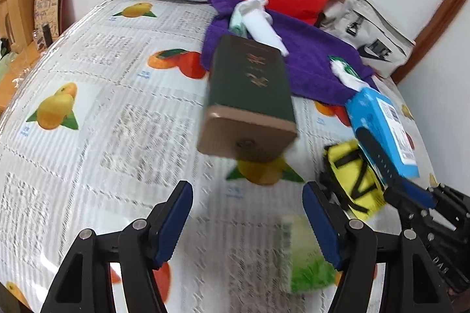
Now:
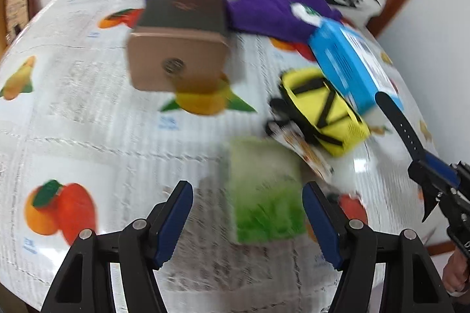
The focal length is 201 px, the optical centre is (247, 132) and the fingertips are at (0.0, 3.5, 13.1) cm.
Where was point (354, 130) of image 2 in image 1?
[379, 198]
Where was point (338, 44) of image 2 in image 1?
[373, 114]
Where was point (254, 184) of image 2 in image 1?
[307, 251]
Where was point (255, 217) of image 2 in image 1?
[304, 274]
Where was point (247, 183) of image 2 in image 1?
[302, 249]
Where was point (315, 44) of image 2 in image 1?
[352, 109]
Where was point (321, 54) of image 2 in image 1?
[356, 120]
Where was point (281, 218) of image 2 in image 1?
[321, 274]
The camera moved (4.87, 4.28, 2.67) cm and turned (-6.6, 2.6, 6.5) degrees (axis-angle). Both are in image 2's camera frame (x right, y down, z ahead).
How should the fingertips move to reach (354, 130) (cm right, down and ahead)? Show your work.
Same point in image 1: (379, 198)
Lens distortion: too large to triangulate
Estimated depth ≈ 18.2 cm
Right of the camera ≈ 10.9 cm
Down from the camera ≈ -0.2 cm
From the fingertips = (right, down, depth) − fingertips = (10.9, -0.2, 18.2) − (0.0, 3.5, 13.1) = (10.9, -3.7, 5.1) cm
Would closing now pinch that exact spot? no
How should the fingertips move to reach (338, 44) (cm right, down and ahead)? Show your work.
Same point in image 1: (373, 114)
Lens distortion: too large to triangulate
Estimated depth ≈ 23.0 cm
Right of the camera ≈ 12.1 cm
Down from the camera ≈ -11.8 cm
From the fingertips = (right, down, depth) − fingertips = (12.1, -11.8, 23.0) − (0.0, 3.5, 13.1) = (12.1, -15.3, 9.9) cm
Would closing now pinch that exact spot? no
